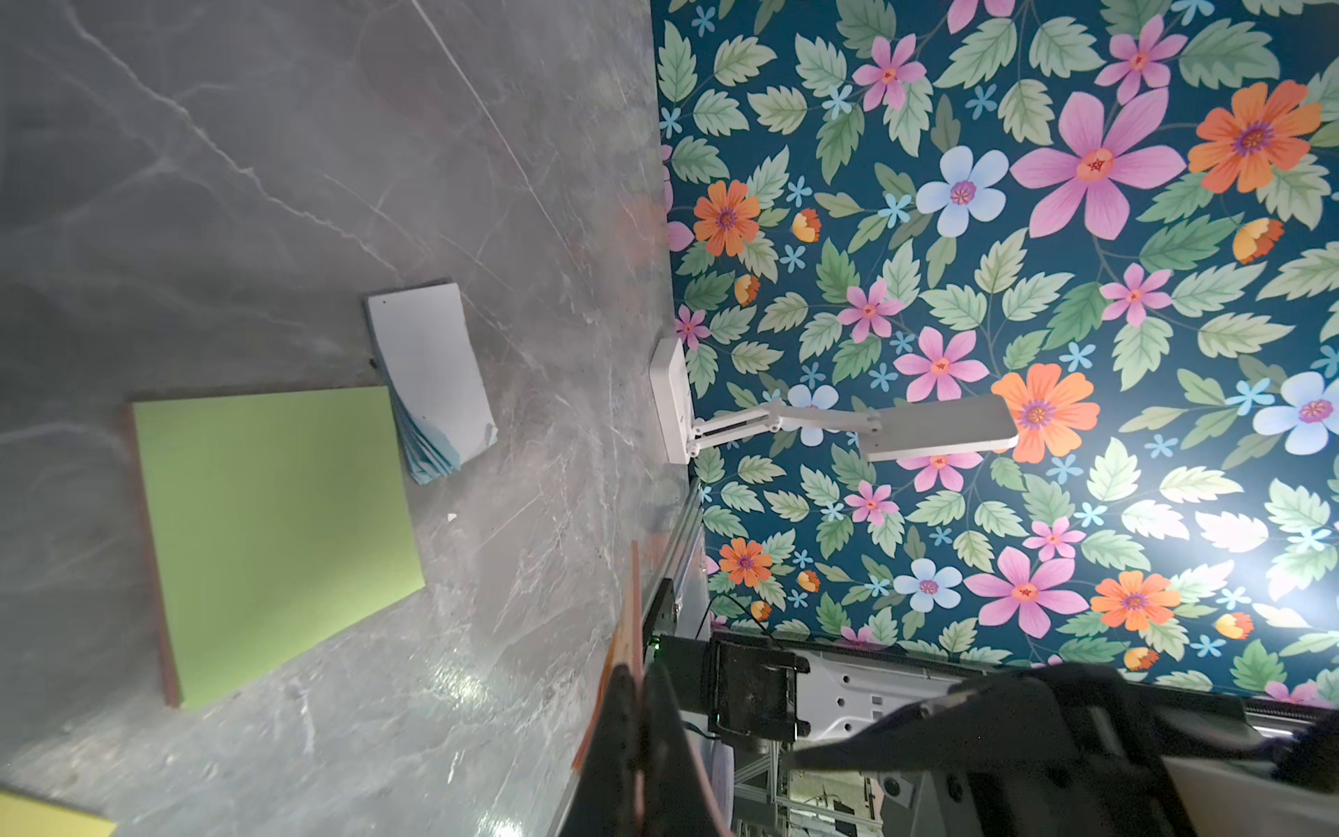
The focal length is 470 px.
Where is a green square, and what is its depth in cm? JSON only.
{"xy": [286, 550], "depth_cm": 14.9}
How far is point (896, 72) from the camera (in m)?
0.517
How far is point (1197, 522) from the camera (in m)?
0.580
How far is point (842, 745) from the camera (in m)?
0.131
